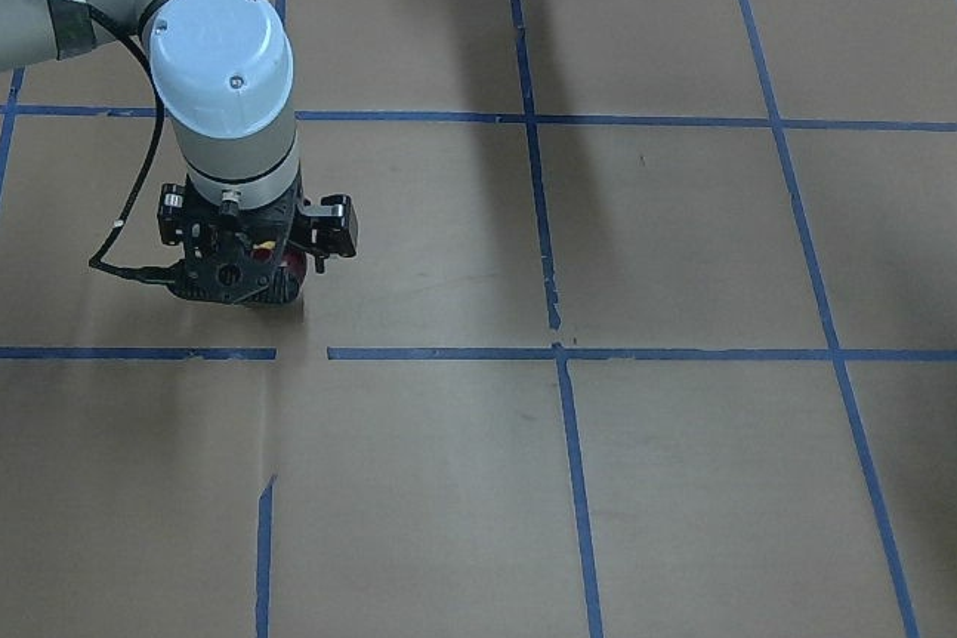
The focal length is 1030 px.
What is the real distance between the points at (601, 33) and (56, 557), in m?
0.69
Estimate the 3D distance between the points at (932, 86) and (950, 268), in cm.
20.7
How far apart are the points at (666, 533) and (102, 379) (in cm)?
46.1
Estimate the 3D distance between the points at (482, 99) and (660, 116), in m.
0.17
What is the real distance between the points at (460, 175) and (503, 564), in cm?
34.2
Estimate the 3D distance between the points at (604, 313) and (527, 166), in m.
0.15
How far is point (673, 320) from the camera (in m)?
0.89
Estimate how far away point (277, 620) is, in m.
0.75
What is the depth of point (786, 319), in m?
0.90
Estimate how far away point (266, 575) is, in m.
0.77
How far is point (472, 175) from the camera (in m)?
0.94
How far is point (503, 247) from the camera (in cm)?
91.1
